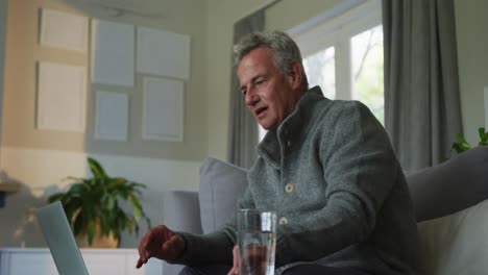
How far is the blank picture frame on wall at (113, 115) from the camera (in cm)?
487.9
